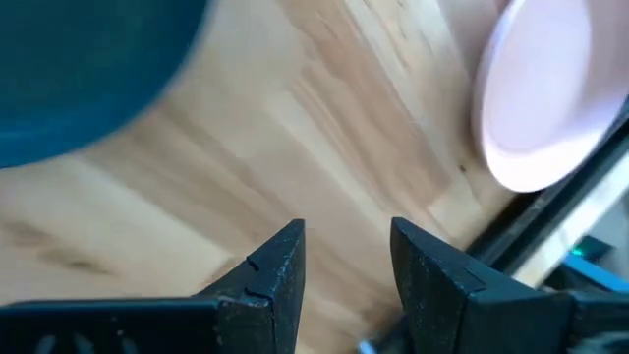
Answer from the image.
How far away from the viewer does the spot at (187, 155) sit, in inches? 7.3
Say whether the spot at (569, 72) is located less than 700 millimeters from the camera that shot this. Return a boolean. True
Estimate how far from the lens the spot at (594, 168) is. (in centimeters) 34.9
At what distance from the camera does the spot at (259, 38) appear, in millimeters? 179
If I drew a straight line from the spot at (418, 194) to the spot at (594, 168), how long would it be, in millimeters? 230
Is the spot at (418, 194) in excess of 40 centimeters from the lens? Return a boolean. False
